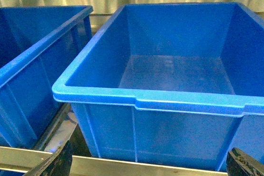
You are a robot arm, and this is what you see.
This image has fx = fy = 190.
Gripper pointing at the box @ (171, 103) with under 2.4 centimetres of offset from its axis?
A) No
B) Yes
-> A
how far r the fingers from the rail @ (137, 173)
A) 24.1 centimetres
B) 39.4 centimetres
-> A
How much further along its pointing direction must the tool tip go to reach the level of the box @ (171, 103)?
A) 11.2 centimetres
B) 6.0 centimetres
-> A
